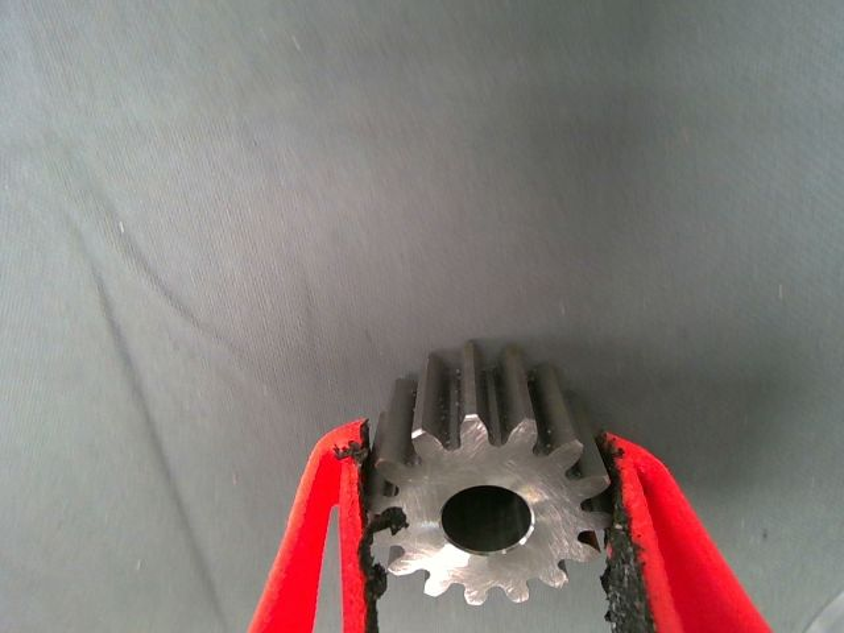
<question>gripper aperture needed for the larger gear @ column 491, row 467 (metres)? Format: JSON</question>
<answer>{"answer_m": 0.036}</answer>
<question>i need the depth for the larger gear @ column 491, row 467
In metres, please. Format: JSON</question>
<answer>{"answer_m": 0.080}</answer>
